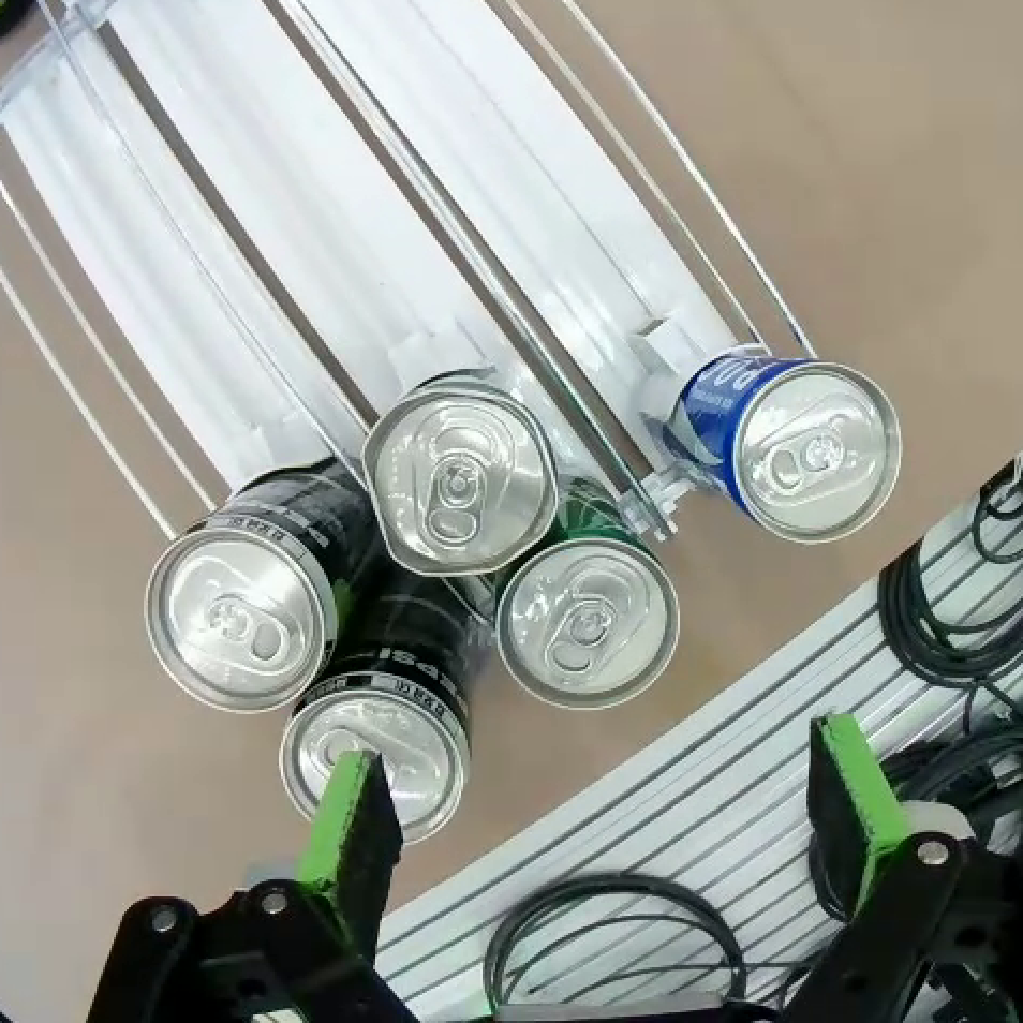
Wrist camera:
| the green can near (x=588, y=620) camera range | 0.21 m |
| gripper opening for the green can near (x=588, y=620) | 0.05 m |
